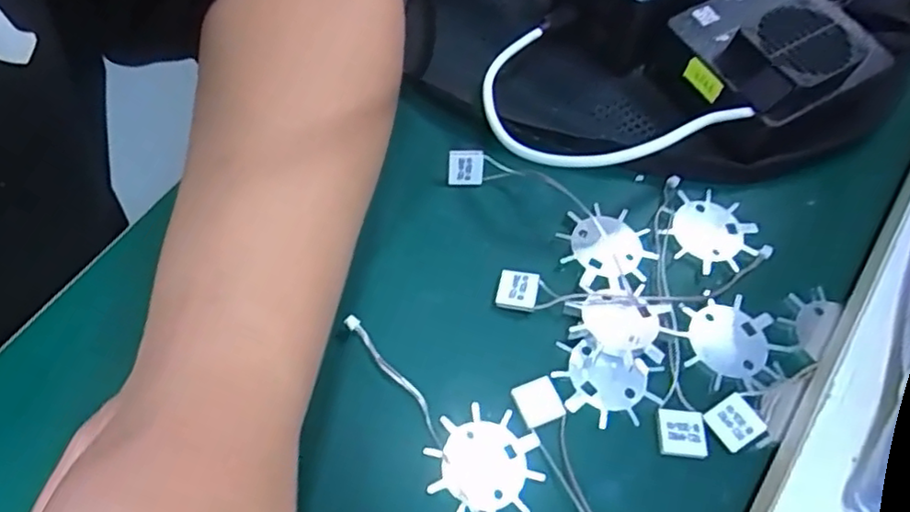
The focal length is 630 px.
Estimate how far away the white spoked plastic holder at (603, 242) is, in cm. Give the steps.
Edges: (561, 259), (657, 259)
Physical size ≈ 4.1 cm
Size in the image = 657 - 561 = 96 px
Depth = focal length · physical size / size in the image = 630 · 4.1 / 96 = 26.9 cm
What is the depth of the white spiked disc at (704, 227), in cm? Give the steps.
Edges: (660, 231), (758, 230)
Physical size ≈ 4.3 cm
Size in the image = √((758 - 660)² + (231 - 230)²) = 98 px
Depth = focal length · physical size / size in the image = 630 · 4.3 / 98 = 27.6 cm
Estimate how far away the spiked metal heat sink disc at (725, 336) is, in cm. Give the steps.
Edges: (682, 306), (754, 387)
Physical size ≈ 4.2 cm
Size in the image = √((754 - 682)² + (387 - 306)²) = 108 px
Depth = focal length · physical size / size in the image = 630 · 4.2 / 108 = 24.5 cm
